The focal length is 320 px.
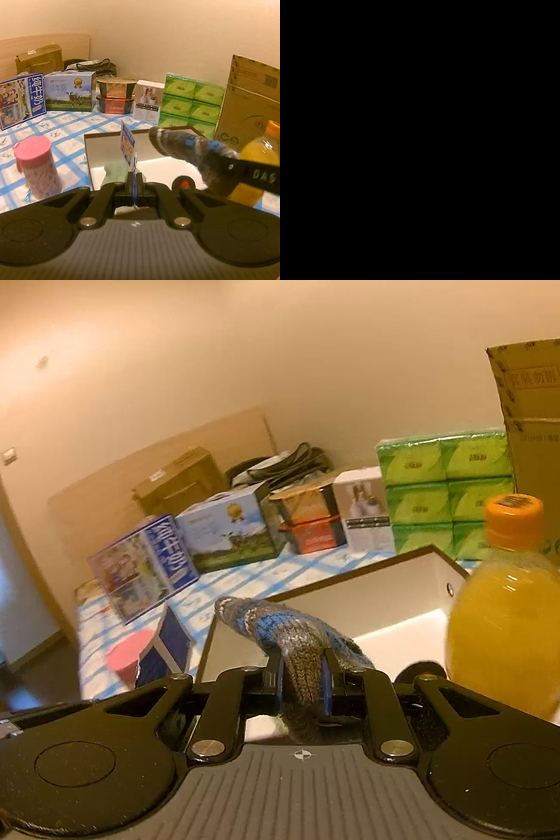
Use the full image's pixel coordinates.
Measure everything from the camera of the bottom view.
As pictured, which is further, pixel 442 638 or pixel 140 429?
pixel 140 429

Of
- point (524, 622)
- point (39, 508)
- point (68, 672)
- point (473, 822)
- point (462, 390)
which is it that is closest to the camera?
point (473, 822)

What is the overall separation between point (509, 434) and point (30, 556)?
6.336 feet

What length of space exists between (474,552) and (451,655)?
49.0 centimetres

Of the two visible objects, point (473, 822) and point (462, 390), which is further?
point (462, 390)

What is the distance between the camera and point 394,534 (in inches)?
25.47

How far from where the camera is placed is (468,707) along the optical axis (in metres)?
0.068

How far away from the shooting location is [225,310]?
5.193ft

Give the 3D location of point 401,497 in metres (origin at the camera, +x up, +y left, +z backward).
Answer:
(0.127, -0.239, -0.604)

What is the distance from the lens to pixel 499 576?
0.132m

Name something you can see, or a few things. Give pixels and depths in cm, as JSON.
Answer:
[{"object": "orange juice bottle", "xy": [514, 616], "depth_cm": 12.4}]

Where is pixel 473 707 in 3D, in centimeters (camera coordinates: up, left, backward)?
(-3.8, -5.0, -6.7)

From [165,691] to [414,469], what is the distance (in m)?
0.601

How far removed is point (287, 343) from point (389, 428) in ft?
2.379

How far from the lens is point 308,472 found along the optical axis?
1.446 meters

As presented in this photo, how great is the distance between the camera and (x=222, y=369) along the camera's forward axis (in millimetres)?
1683

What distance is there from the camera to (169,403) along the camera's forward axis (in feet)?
5.193

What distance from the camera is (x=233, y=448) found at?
1.790 metres
